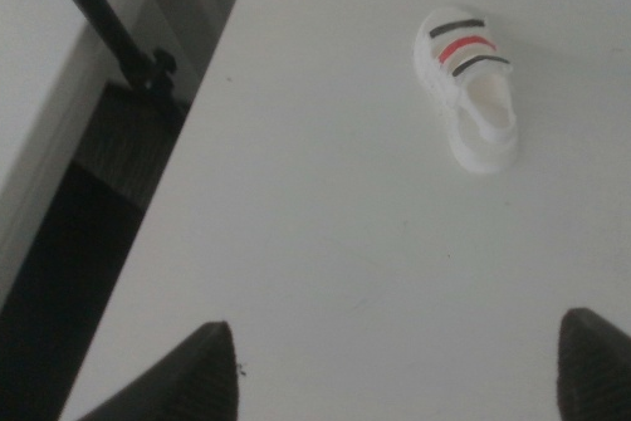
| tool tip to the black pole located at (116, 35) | 38.5 cm |
